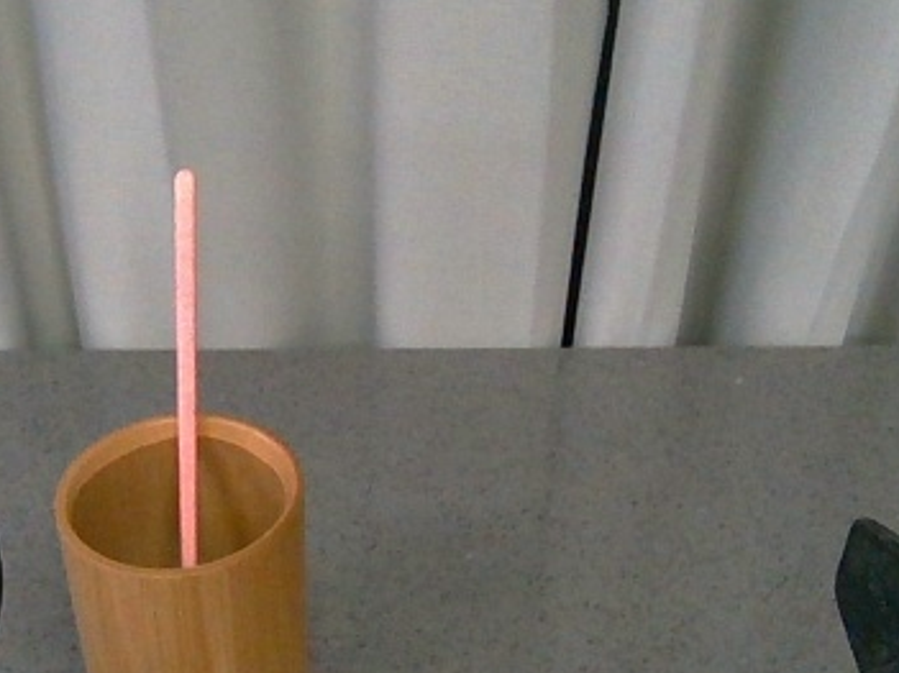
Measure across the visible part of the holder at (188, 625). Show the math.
True size: about 7.5 cm
Edges: (78, 624), (306, 617)
Size in the image = sqrt((306 - 78)^2 + (624 - 617)^2) = 228 px
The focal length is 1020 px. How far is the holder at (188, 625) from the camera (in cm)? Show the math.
Depth = focal length * true size / size in the image = 1020 * 7.5 / 228 = 33.6 cm
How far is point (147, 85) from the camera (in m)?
0.554
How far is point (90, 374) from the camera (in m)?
0.628
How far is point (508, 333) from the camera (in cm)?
64.9
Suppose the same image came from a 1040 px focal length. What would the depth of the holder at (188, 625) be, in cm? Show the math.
Depth = focal length * true size / size in the image = 1040 * 7.5 / 228 = 34.2 cm
